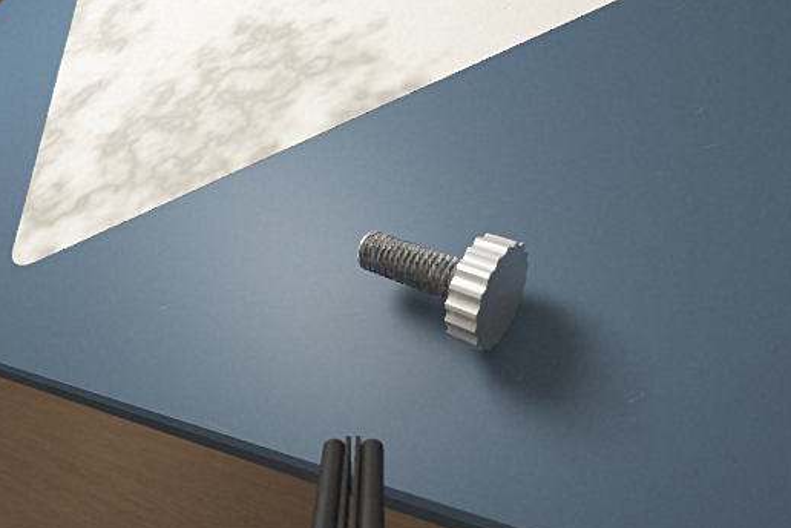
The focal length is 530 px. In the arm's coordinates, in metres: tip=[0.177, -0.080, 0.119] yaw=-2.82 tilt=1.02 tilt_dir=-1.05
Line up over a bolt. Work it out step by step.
Bolt: at (472, 289)
Where the gripper would land if lowered straight down: (401, 496)
Offset right in the image ≈ 0.026 m
Offset up in the image ≈ 0.038 m
Image right, in the arm's axes = (cos(yaw), sin(yaw)) = (cos(-2.82), sin(-2.82)) = (-0.949, -0.316)
Image up, in the arm's axes = (-sin(yaw), cos(yaw)) = (0.316, -0.949)
Move = offset right × image right + offset up × image up = 0.026 × (-0.949, -0.316) + 0.038 × (0.316, -0.949) = (-0.013, -0.044) m
Goal = tip + move = (0.177, -0.080) + (-0.013, -0.044) = (0.164, -0.124) m
Length of the move = √((-0.013)² + (-0.044)²) = 0.046 m
Already lined up (within 0.02 m)? 0.046 ≥ 0.02, so no
